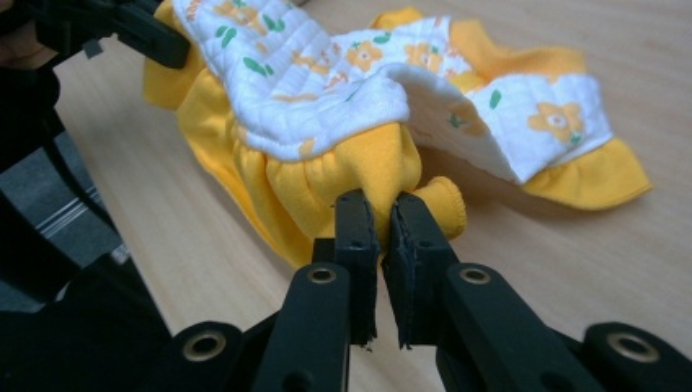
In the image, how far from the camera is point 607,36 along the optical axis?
0.259m

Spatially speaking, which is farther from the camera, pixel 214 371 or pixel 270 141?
pixel 270 141

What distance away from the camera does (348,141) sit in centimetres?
11.7

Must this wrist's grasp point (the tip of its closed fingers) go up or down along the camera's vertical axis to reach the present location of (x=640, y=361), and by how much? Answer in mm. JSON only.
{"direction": "down", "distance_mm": 16}

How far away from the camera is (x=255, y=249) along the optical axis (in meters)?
0.224

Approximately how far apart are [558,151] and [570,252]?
0.173 ft

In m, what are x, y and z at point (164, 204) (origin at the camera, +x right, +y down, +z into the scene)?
(-0.136, 0.007, 0.266)

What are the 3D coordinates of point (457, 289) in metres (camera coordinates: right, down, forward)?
(0.020, 0.017, 0.063)

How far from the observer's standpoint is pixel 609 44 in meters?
0.254

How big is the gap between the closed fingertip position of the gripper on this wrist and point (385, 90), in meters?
0.048

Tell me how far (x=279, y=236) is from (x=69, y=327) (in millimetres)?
220

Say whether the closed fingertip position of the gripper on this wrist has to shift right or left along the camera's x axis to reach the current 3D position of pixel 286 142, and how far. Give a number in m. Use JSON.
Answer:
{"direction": "left", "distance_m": 0.033}

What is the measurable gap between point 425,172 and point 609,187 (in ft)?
0.323

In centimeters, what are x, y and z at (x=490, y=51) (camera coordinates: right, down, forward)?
(10.0, -9.9, 24.3)

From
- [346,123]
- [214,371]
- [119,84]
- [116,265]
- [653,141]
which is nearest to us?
[214,371]

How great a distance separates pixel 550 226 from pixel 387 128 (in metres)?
0.128

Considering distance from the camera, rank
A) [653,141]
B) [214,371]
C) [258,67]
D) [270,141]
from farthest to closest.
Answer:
[653,141], [258,67], [270,141], [214,371]

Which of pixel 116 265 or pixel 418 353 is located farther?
pixel 116 265

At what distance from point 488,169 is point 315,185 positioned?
0.108 m

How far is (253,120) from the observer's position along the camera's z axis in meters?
0.158

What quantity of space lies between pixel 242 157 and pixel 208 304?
100 mm

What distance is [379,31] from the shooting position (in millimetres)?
276

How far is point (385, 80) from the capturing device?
0.438 feet

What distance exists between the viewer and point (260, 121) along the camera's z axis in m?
0.156

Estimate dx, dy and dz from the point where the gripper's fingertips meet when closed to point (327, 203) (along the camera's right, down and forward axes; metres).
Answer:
(-0.015, -0.004, 0.015)

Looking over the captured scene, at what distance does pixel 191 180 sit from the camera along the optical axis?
274mm

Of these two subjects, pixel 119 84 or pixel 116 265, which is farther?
pixel 119 84
